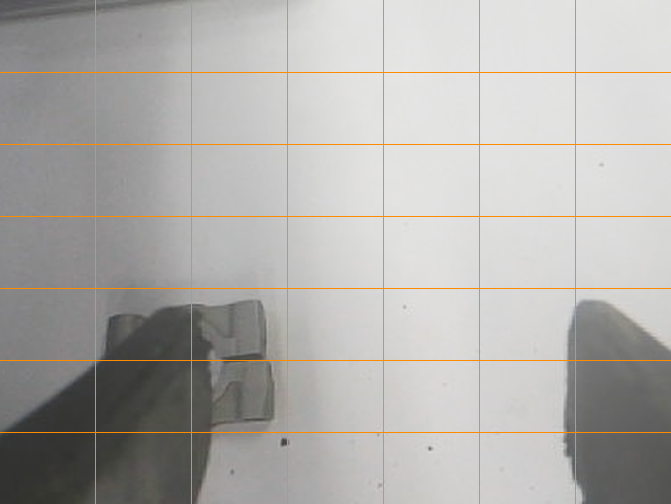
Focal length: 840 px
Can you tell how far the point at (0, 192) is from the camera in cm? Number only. 32.6
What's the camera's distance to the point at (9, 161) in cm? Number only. 33.0
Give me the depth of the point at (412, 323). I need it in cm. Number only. 29.9
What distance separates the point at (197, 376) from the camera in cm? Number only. 11.5
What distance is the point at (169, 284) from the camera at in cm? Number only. 31.0
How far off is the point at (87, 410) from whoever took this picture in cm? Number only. 9.1
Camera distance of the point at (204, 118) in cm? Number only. 33.1
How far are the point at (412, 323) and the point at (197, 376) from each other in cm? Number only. 19.0
